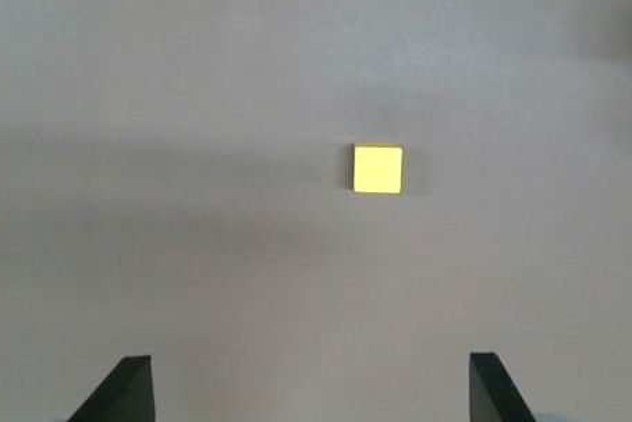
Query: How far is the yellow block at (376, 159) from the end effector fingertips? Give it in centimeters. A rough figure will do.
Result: 43 cm
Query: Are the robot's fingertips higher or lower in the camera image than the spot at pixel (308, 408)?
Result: higher
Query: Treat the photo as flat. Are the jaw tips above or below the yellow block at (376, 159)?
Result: below
